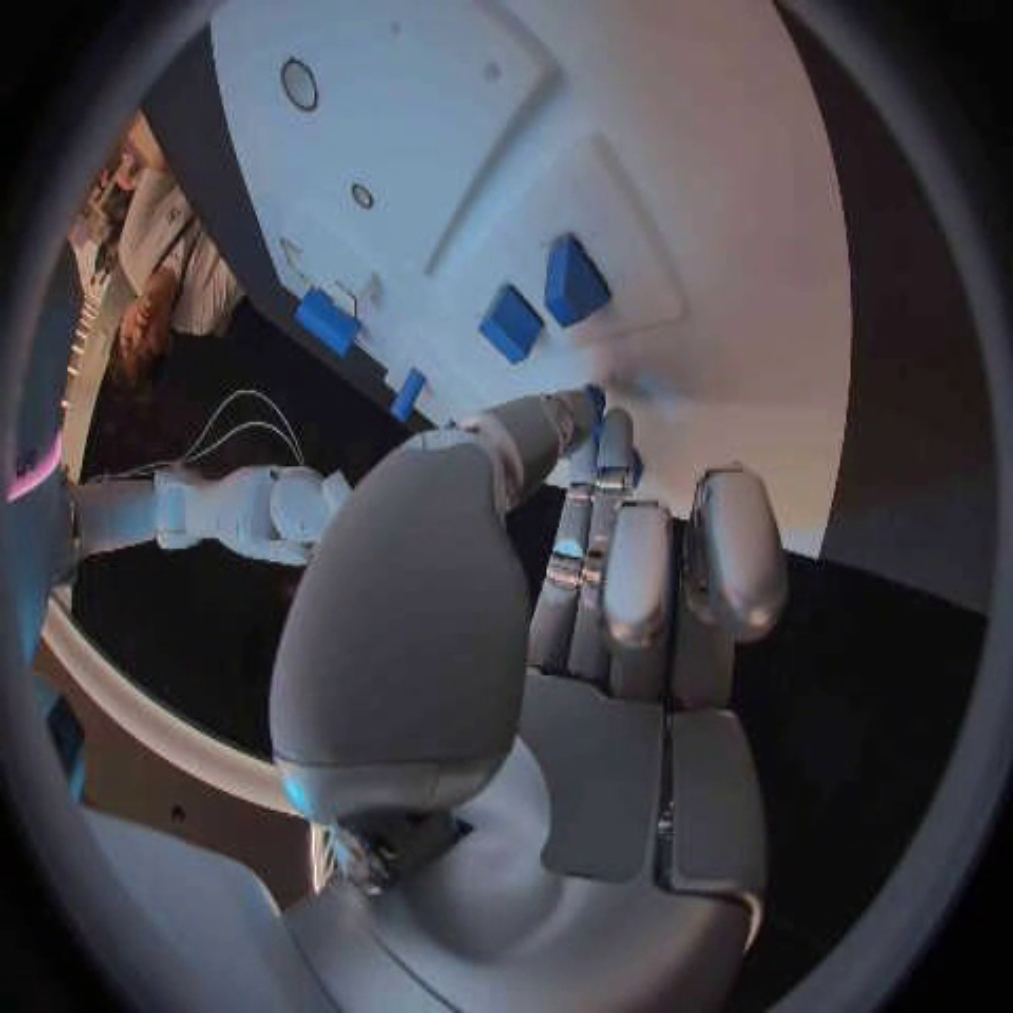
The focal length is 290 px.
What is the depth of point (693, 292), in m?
0.065
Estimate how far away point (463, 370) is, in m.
0.200
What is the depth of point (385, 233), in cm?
10.7
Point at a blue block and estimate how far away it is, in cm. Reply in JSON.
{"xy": [575, 285], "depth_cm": 7.3}
